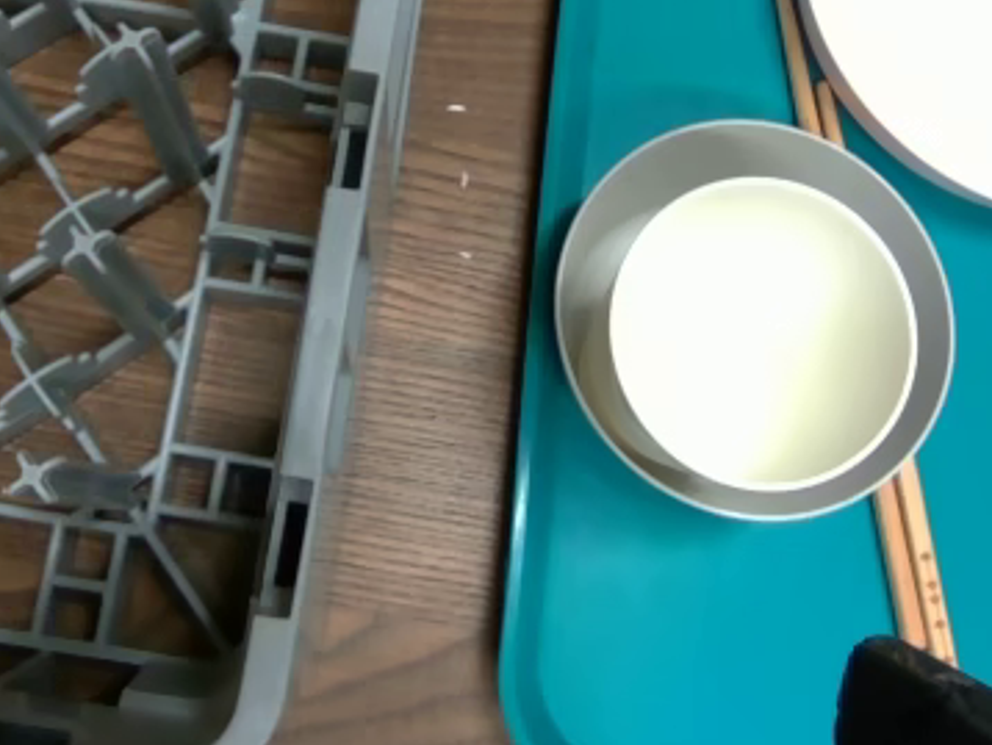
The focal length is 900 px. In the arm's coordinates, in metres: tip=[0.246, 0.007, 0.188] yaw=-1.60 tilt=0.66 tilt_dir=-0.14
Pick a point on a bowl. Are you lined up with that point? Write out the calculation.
Bowl: at (732, 181)
Going straight down, the gripper lands at: (354, 582)
Gap right in the image ≈ 0.088 m
Gap up in the image ≈ 0.101 m
Image right, in the arm's axes = (cos(yaw), sin(yaw)) = (cos(-1.60), sin(-1.60)) = (-0.029, -1.000)
Image up, in the arm's axes = (-sin(yaw), cos(yaw)) = (1.000, -0.029)
Move = gap right × image right + gap up × image up = 0.088 × (-0.029, -1.000) + 0.101 × (1.000, -0.029) = (0.098, -0.091) m
New position = tip + move = (0.246, 0.007) + (0.098, -0.091) = (0.344, -0.084) m
Length of the move = √(0.098² + (-0.091)²) = 0.134 m
Lined up (within 0.02 m)? 0.134 ≥ 0.02, so no
